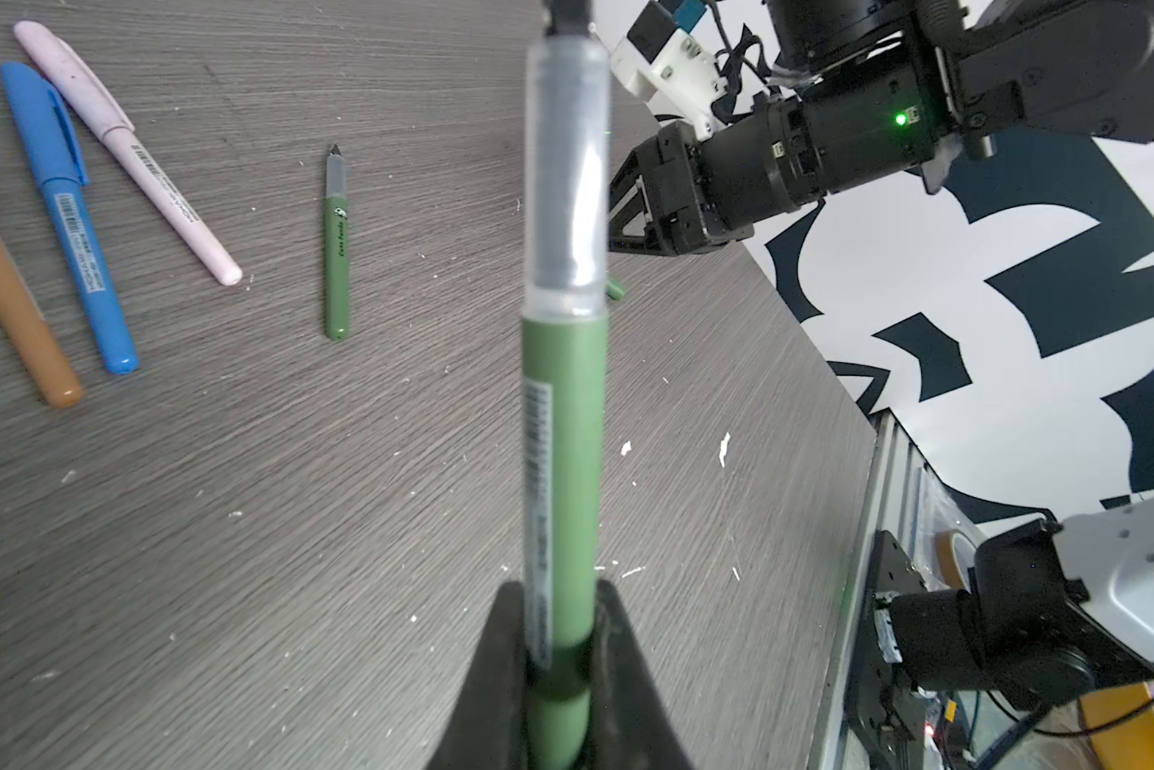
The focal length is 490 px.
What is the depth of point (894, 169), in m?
0.242
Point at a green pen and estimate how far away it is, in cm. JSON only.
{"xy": [336, 195], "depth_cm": 28.2}
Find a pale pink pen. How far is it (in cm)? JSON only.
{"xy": [66, 70], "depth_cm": 22.3}
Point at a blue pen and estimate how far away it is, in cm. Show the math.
Pixel: (37, 104)
Endpoints: (23, 64), (129, 371)
Size in pixels = √((129 − 23)² + (371 − 64)²) = 325 px
Real size ≈ 14.0 cm
Depth = focal length × real size ÷ size in pixels = 490 × 14.0 ÷ 325 = 21.1 cm
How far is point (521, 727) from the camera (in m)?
0.067
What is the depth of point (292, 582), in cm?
19.6
